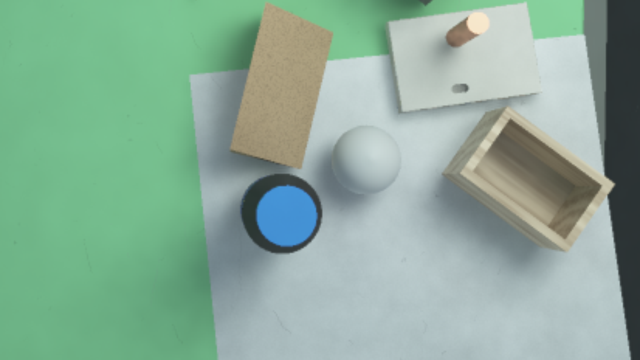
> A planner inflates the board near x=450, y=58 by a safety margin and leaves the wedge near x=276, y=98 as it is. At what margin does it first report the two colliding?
around 34mm
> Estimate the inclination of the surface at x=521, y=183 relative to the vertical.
around 90°
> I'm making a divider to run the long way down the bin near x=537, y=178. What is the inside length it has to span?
around 67mm
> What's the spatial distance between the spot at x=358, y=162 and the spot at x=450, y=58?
around 97mm
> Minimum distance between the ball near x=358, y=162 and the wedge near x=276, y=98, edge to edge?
around 21mm
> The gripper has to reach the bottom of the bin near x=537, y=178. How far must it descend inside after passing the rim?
around 41mm
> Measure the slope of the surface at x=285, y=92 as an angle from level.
around 43°
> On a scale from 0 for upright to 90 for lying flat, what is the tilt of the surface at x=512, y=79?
around 90°
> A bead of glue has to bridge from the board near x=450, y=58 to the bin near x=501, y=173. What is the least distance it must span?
around 7mm
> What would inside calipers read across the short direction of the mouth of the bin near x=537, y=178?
around 39mm
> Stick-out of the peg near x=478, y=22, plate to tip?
around 52mm
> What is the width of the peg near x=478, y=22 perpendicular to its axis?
around 13mm
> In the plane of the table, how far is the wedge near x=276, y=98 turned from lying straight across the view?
around 77°
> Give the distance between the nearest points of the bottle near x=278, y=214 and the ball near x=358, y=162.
around 21mm
